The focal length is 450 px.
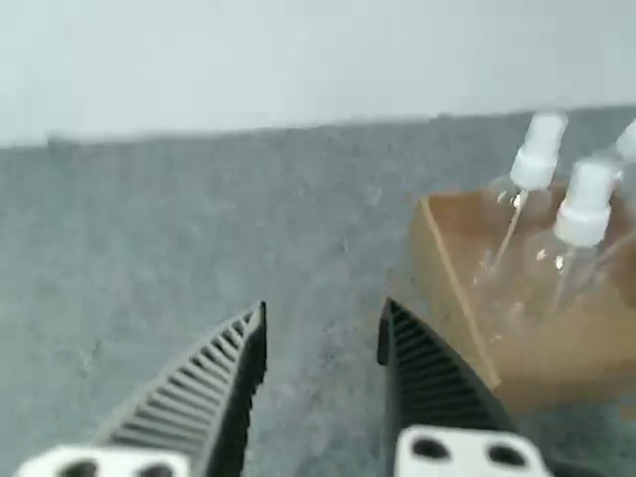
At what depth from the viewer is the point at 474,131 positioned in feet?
1.710

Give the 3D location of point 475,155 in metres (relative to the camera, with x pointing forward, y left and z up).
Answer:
(0.492, -0.174, 0.094)

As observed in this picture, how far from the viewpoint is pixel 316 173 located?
1.568ft

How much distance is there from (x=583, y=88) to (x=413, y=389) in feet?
1.999

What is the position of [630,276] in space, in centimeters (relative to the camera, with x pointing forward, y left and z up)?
(35.4, -24.7, -2.8)

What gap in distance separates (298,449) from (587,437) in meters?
0.178

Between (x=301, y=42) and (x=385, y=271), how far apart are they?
0.922 ft

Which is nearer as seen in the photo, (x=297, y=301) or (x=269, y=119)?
(x=297, y=301)

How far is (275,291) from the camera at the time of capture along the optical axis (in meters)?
0.369

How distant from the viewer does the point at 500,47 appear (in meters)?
0.520

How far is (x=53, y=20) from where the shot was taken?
1.438 ft

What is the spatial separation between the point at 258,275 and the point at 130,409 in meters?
0.299

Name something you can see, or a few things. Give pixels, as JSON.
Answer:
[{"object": "box", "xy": [477, 298]}]

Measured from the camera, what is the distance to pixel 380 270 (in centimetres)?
38.6

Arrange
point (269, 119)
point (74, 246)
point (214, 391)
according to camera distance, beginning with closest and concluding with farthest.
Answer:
point (214, 391), point (74, 246), point (269, 119)

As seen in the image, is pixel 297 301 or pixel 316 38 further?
pixel 316 38

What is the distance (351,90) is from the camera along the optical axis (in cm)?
54.6

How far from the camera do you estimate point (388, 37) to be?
0.500m
